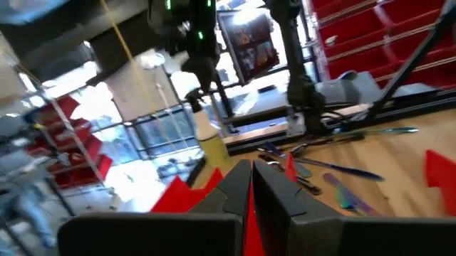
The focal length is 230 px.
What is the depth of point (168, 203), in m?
0.456
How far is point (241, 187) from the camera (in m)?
0.073
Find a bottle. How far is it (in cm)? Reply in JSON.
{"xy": [212, 146], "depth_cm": 67.0}
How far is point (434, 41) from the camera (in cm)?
52.3
